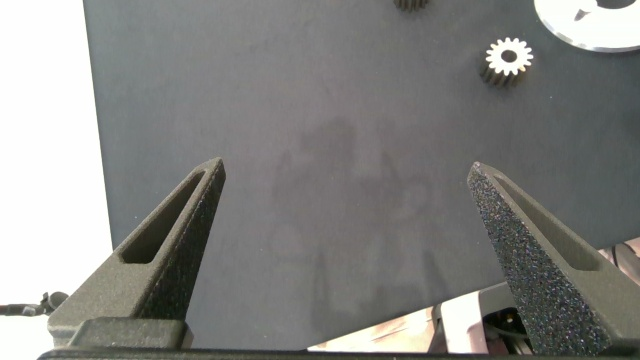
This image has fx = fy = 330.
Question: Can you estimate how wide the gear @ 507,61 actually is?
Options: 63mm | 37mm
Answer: 37mm

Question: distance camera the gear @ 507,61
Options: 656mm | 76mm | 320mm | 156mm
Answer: 320mm

